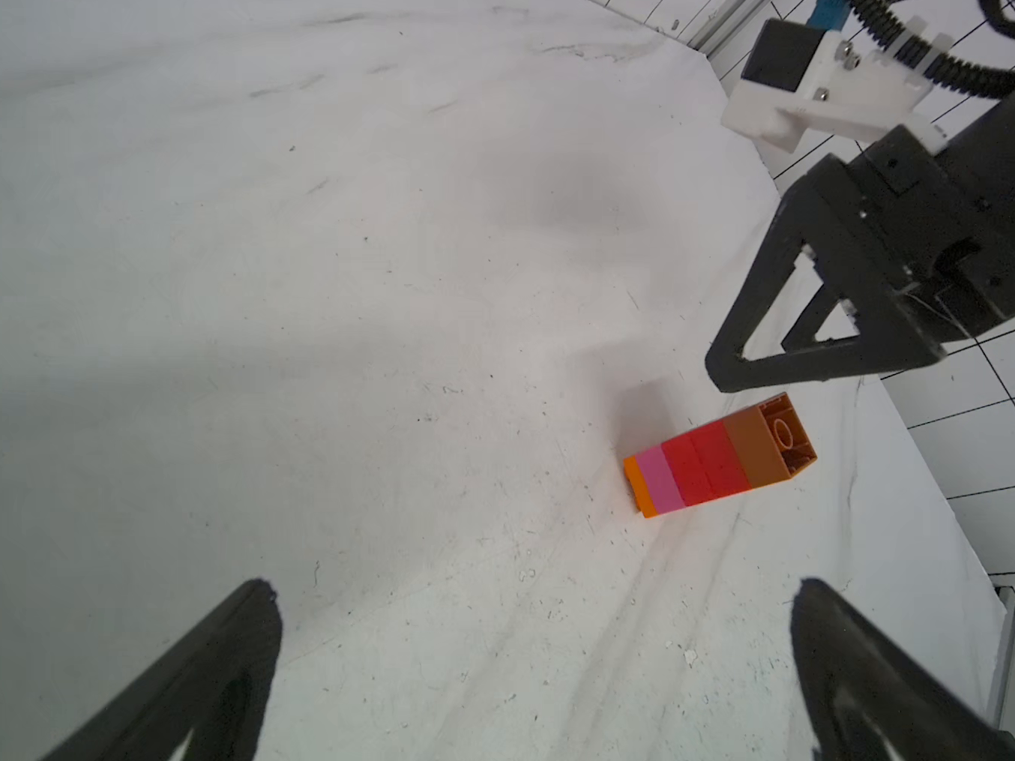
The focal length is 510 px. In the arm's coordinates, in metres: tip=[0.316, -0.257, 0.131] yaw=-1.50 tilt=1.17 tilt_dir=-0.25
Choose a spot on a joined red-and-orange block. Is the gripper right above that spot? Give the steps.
Joined red-and-orange block: at (748, 450)
Going straight down, the gripper lands at: (335, 638)
Gap right in the image ≈ 0.143 m
Gap up in the image ≈ 0.068 m
Image right, in the arm's axes = (cos(yaw), sin(yaw)) = (cos(-1.50), sin(-1.50)) = (0.071, -0.997)
Image up, in the arm's axes = (-sin(yaw), cos(yaw)) = (0.997, 0.071)
Move = gap right × image right + gap up × image up = 0.143 × (0.071, -0.997) + 0.068 × (0.997, 0.071) = (0.078, -0.138) m
Goal = tip + move = (0.316, -0.257) + (0.078, -0.138) = (0.394, -0.395) m
Distance to move = √(0.078² + (-0.138)²) = 0.159 m
Lined up (within 0.02 m)? 0.159 ≥ 0.02, so no
